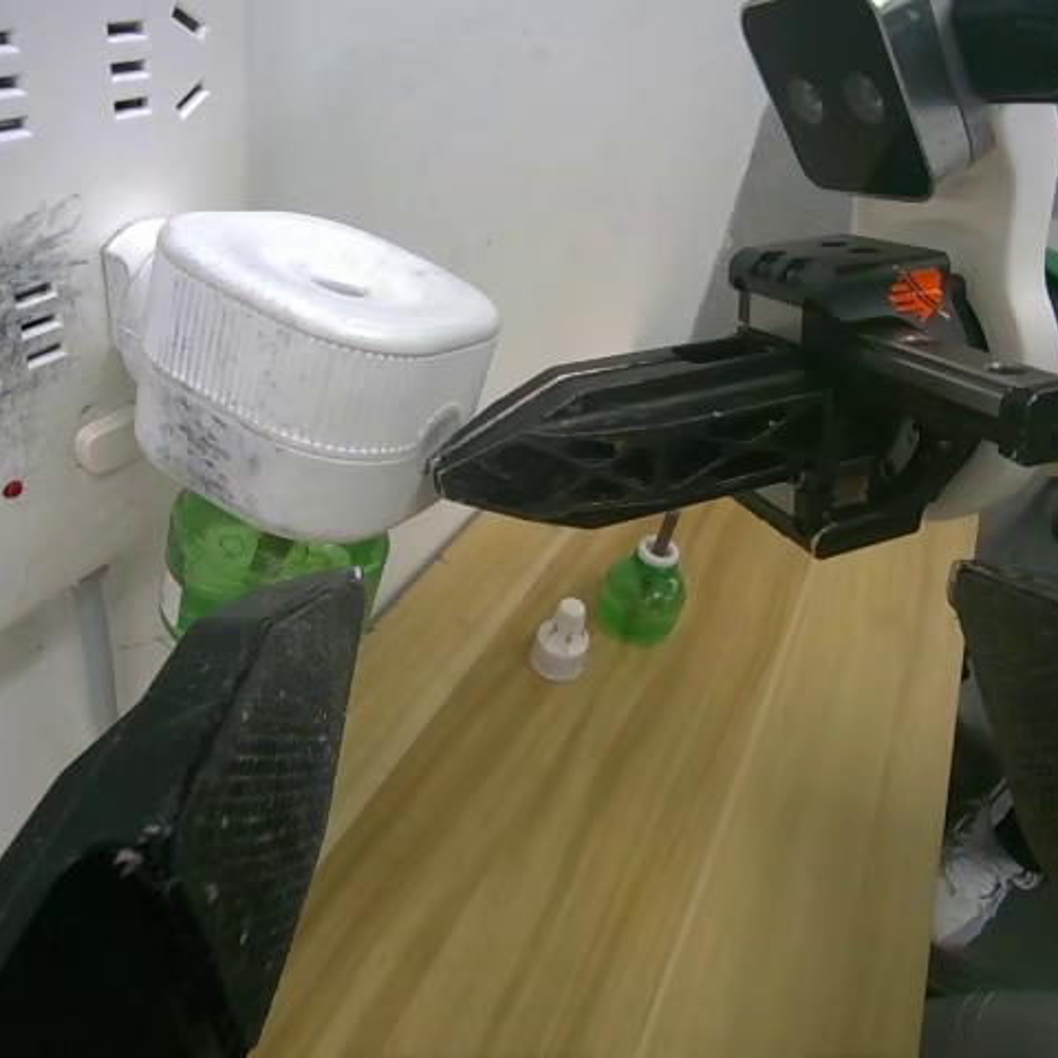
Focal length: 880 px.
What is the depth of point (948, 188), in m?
0.16
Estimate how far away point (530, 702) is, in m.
0.42
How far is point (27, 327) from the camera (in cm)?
14.7
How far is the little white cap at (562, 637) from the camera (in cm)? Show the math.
Real size ≈ 4.1 cm
Endpoints: (552, 679), (573, 597)
Size in pixels = √((573 - 552)² + (679 - 597)²) = 85 px
Depth = focal length · real size / size in pixels = 880 · 4.1 / 85 = 42.4 cm
